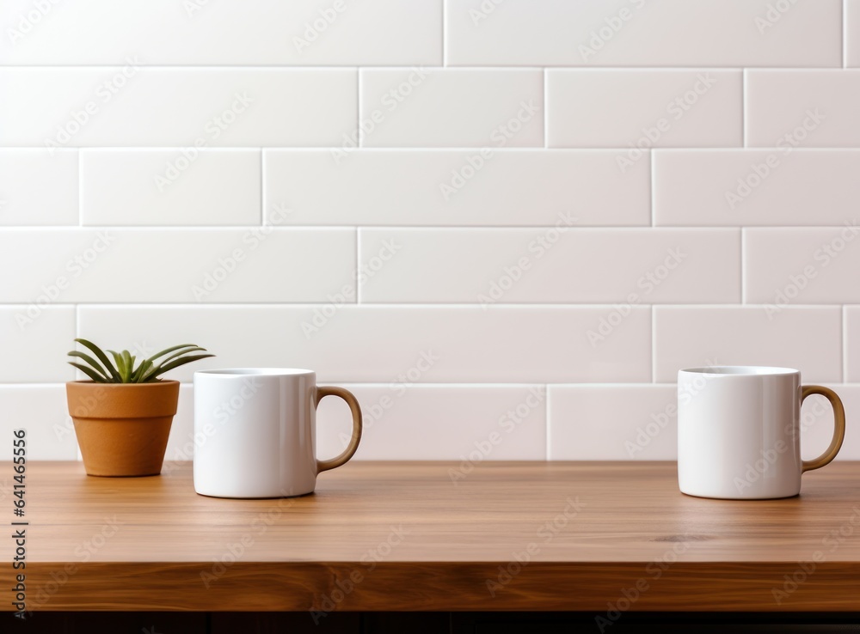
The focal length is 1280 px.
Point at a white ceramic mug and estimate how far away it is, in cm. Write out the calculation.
Pixel: (745, 431)
Edge pixels: (678, 436), (844, 424)
Size in pixels = sqrt((844 - 678)^2 + (436 - 424)^2) = 166 px
True size ≈ 11.6 cm
Depth = focal length * true size / size in pixels = 1280 * 11.6 / 166 = 89.4 cm
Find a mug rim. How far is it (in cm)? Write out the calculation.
Pixel: (740, 370)
Edge pixels: (678, 370), (800, 371)
Size in pixels = sqrt((800 - 678)^2 + (371 - 370)^2) = 122 px
True size ≈ 9.1 cm
Depth = focal length * true size / size in pixels = 1280 * 9.1 / 122 = 95.5 cm
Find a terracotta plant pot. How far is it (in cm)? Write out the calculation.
Pixel: (122, 424)
Edge pixels: (75, 423), (169, 426)
Size in pixels = sqrt((169 - 75)^2 + (426 - 423)^2) = 94 px
True size ≈ 7.2 cm
Depth = focal length * true size / size in pixels = 1280 * 7.2 / 94 = 98.0 cm
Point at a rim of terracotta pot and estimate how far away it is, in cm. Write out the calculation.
Pixel: (122, 399)
Edge pixels: (68, 399), (178, 399)
Size in pixels = 178 - 68 = 110 px
True size ≈ 8.4 cm
Depth = focal length * true size / size in pixels = 1280 * 8.4 / 110 = 97.7 cm
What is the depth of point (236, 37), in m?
1.082
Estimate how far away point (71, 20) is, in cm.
108.3
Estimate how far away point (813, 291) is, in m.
1.077
